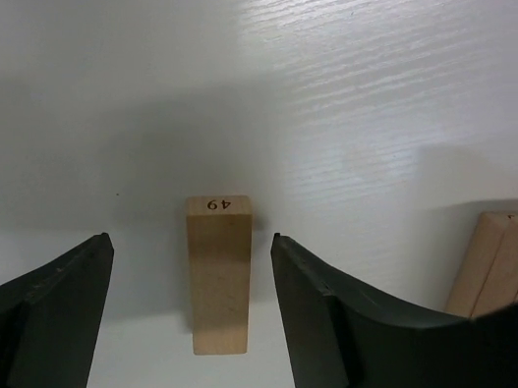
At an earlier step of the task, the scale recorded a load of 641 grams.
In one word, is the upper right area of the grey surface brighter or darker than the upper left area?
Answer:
Brighter
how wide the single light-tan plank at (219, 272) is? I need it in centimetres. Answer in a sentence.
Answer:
That'd be about 2.4 cm.
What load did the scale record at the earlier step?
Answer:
The scale recorded a load of 641 grams.
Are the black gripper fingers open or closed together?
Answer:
Open
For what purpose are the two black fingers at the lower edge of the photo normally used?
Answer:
Gripping and holding objects
